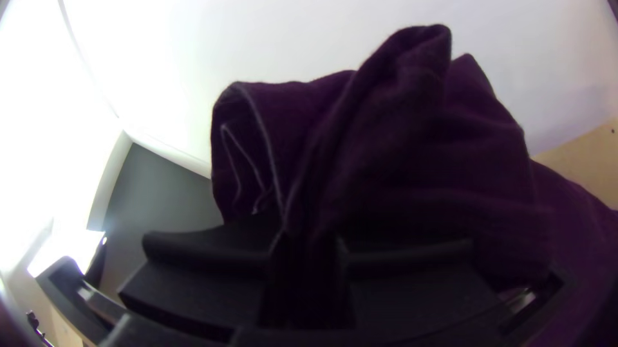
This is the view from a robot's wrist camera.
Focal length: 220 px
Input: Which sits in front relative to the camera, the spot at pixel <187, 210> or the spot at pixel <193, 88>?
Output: spot at pixel <193, 88>
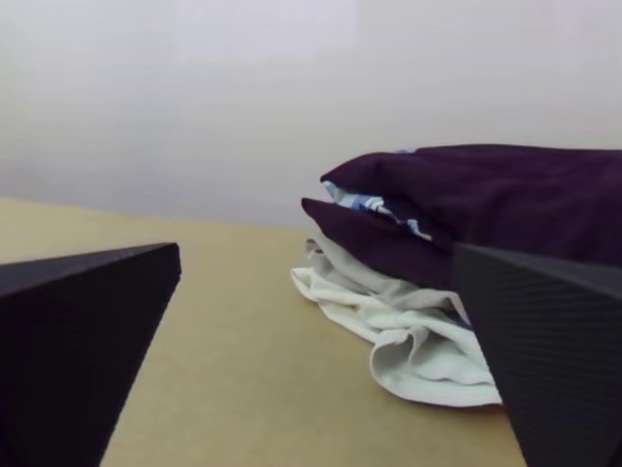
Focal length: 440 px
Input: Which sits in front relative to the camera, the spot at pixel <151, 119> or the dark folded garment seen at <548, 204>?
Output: dark folded garment seen at <548, 204>
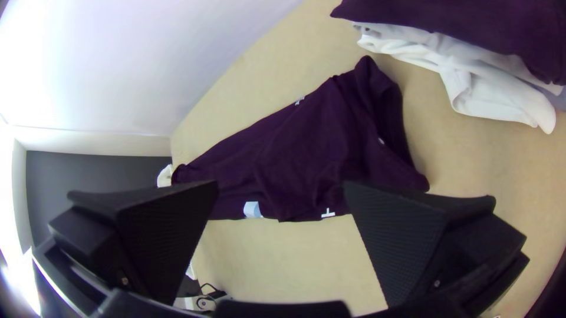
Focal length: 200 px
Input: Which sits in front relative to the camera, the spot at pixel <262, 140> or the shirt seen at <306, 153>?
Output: shirt seen at <306, 153>
